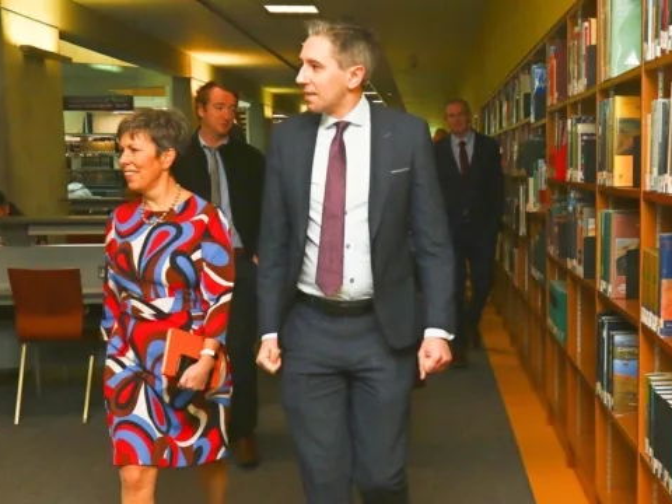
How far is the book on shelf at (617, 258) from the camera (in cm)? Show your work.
Endpoints: (618, 209), (618, 298)
Real size ≈ 31.0 cm
Size in pixels = 298 − 209 = 89 px
Focal length ≈ 960 px
Depth = focal length × real size ÷ size in pixels = 960 × 31.0 ÷ 89 = 334.4 cm
